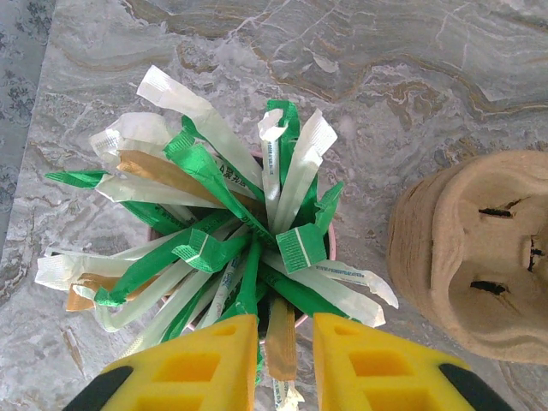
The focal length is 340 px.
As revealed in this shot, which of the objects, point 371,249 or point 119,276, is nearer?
point 119,276

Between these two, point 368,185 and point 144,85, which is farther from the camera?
point 368,185

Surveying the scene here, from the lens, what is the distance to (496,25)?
0.319 m

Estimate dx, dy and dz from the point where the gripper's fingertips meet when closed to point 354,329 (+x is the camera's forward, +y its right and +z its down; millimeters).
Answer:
(-15, 17, -6)

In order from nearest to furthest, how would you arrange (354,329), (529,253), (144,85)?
(354,329)
(144,85)
(529,253)

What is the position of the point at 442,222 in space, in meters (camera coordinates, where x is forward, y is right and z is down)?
(0.169, 0.083, 0.008)

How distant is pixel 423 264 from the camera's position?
7.08 inches

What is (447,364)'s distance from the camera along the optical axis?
0.204 feet

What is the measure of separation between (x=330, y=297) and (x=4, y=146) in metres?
0.489

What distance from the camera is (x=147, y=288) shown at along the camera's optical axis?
147 mm

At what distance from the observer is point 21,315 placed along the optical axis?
37.2 cm

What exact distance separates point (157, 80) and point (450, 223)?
0.502ft

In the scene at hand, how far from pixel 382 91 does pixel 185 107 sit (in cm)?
24.8

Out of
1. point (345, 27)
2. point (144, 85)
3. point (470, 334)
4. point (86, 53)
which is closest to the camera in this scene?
point (144, 85)

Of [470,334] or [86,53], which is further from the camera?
[86,53]

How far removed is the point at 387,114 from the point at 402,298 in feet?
0.578

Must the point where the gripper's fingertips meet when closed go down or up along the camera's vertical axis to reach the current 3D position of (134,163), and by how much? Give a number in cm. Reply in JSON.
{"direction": "up", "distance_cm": 5.3}

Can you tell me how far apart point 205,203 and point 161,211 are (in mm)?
24

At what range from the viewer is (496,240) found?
0.675 ft

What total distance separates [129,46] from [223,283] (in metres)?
0.345

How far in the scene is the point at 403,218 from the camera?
231 mm

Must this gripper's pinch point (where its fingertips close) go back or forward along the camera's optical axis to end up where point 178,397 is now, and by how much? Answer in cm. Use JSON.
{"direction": "back", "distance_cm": 3.5}

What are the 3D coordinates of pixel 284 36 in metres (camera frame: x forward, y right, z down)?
(0.352, 0.007, -0.179)

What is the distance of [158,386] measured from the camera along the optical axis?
0.058m

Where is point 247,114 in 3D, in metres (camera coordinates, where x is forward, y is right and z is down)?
(0.351, -0.032, -0.096)

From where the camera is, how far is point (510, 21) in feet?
1.039

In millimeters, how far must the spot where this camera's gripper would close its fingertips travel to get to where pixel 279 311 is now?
47
